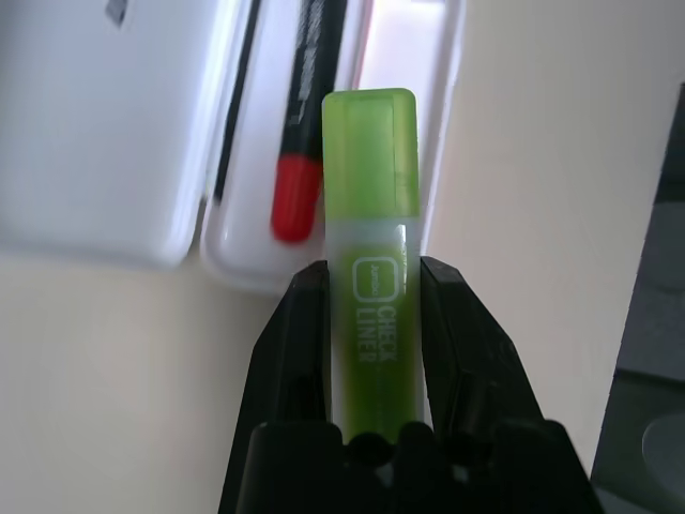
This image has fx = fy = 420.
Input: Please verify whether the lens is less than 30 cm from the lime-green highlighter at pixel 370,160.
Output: Yes
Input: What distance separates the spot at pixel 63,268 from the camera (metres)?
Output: 0.17 m
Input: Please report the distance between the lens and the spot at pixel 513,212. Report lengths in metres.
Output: 0.17 m
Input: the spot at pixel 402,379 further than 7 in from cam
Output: No
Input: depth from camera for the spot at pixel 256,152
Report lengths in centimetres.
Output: 17 cm
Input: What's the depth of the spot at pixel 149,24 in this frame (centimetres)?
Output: 18 cm
